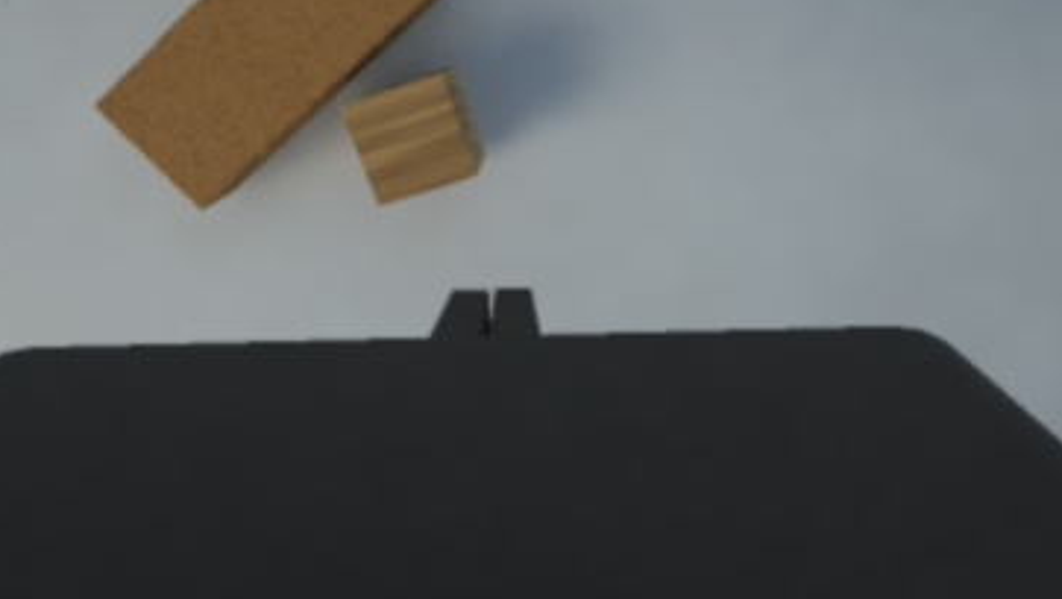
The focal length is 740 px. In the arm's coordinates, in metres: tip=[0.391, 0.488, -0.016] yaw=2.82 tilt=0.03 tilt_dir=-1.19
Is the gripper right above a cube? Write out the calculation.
Cube: at (415, 136)
Going straight down, the gripper lands at: (513, 212)
Offset right in the image ≈ -0.024 m
Offset up in the image ≈ 0.030 m
Image right, in the arm's axes = (cos(yaw), sin(yaw)) = (cos(2.82), sin(2.82)) = (-0.949, 0.316)
Image up, in the arm's axes = (-sin(yaw), cos(yaw)) = (-0.316, -0.949)
Move = offset right × image right + offset up × image up = -0.024 × (-0.949, 0.316) + 0.030 × (-0.316, -0.949) = (0.013, -0.036) m
Target = tip + move = (0.391, 0.488) + (0.013, -0.036) = (0.404, 0.452) m
Distance to move = √(0.013² + (-0.036)²) = 0.038 m
Lined up (within 0.02 m)? 0.038 ≥ 0.02, so no
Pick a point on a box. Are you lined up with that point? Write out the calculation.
Box: at (274, 39)
Going straight down, the gripper lands at: (513, 212)
Offset right in the image ≈ -0.061 m
Offset up in the image ≈ 0.056 m
Image right, in the arm's axes = (cos(yaw), sin(yaw)) = (cos(2.82), sin(2.82)) = (-0.949, 0.316)
Image up, in the arm's axes = (-sin(yaw), cos(yaw)) = (-0.316, -0.949)
Move = offset right × image right + offset up × image up = -0.061 × (-0.949, 0.316) + 0.056 × (-0.316, -0.949) = (0.040, -0.072) m
Target = tip + move = (0.391, 0.488) + (0.040, -0.072) = (0.431, 0.416) m
Distance to move = √(0.040² + (-0.072)²) = 0.082 m
Lined up (within 0.02 m)? 0.082 ≥ 0.02, so no
